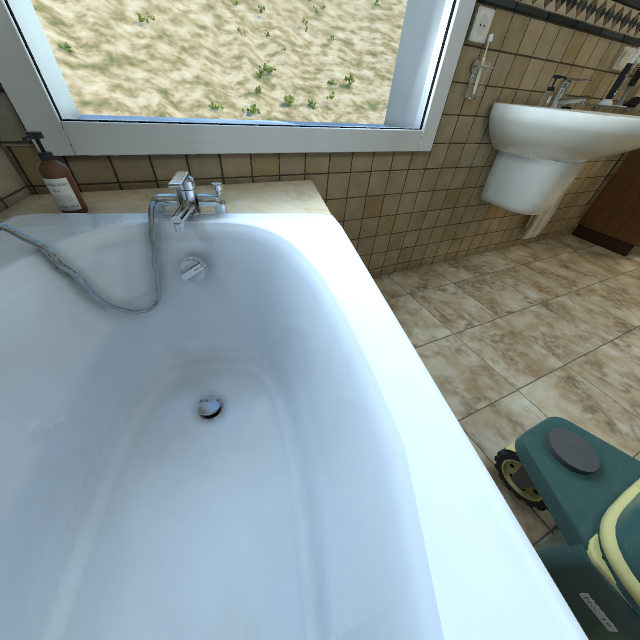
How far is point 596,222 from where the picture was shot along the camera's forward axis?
6.966 feet

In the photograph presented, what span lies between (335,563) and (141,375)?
0.66 meters

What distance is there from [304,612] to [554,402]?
108.6 centimetres

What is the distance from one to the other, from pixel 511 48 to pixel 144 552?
196.3cm

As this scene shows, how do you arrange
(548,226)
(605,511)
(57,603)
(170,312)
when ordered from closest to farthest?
(57,603), (605,511), (170,312), (548,226)

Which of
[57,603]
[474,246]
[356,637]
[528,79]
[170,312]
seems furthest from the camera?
[474,246]

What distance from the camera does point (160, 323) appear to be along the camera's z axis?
758mm

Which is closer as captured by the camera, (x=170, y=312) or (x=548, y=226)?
(x=170, y=312)

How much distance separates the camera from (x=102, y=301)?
598mm

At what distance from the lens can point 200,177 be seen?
88.7 cm

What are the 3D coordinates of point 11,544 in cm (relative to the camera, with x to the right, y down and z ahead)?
(-49.5, 36.0, 42.6)

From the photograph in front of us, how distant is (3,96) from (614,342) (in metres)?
2.36

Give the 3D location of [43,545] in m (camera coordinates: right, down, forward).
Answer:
(-0.489, 0.399, 0.470)

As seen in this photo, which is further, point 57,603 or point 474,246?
point 474,246

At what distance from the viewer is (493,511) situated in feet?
0.81

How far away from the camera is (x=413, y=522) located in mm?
244

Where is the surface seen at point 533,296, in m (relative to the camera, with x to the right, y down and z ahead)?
(1.239, -0.136, 1.542)

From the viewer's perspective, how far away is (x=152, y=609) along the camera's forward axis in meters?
0.46

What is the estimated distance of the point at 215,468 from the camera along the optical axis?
0.63m

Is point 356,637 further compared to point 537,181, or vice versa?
point 537,181

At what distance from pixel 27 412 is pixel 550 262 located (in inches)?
103.82

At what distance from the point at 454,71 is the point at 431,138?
21.3 cm

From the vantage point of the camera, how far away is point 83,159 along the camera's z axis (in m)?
0.74
